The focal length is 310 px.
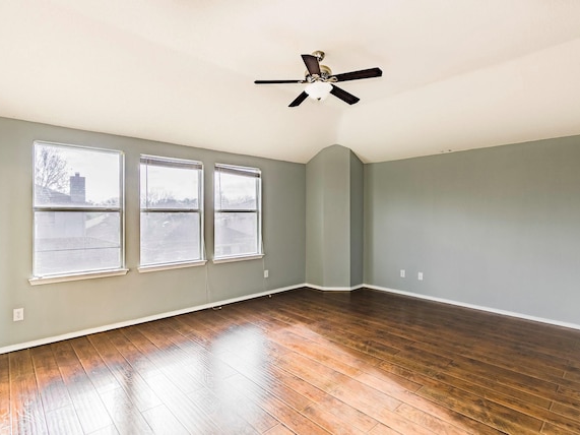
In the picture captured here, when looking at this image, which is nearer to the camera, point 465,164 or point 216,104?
point 216,104

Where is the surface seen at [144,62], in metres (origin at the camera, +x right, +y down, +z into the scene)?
(-1.33, -1.42, 2.82)

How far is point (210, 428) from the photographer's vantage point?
1.97 meters

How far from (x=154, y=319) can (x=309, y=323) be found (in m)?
1.98

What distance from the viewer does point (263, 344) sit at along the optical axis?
10.6ft

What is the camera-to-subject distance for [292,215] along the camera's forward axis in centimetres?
554

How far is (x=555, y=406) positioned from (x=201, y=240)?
4.02 m

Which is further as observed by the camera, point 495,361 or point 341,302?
point 341,302

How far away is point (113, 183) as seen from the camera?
3690 mm

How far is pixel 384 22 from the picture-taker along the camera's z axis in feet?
7.69

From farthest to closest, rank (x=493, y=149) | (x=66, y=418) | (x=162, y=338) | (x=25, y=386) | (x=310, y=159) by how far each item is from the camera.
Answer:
(x=310, y=159)
(x=493, y=149)
(x=162, y=338)
(x=25, y=386)
(x=66, y=418)

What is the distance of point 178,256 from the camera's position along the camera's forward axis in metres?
4.24

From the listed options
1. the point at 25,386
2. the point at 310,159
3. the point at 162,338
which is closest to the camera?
the point at 25,386

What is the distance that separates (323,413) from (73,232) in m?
3.18

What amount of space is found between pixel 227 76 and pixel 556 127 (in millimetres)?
3842

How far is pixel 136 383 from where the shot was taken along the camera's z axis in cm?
249

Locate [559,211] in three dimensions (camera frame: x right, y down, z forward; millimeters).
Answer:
(3344, -69, 3757)

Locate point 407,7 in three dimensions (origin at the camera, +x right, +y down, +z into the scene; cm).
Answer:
(84, -149, 216)

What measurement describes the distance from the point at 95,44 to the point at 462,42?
3048 mm

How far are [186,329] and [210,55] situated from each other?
2.97 metres

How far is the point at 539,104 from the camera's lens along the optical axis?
10.7 feet

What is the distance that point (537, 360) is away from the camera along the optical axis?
9.34ft

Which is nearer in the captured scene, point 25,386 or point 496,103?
point 25,386
